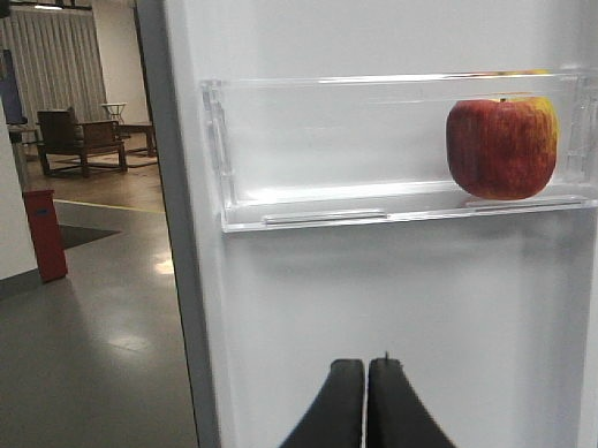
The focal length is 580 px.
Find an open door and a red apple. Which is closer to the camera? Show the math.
Open door: at (405, 311), depth ~ 48.4 cm
Red apple: at (502, 147), depth ~ 36.9 cm
Depths: 36.9 < 48.4
Answer: red apple
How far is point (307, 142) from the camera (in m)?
0.424
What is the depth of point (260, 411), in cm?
48.1
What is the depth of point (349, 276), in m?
0.460
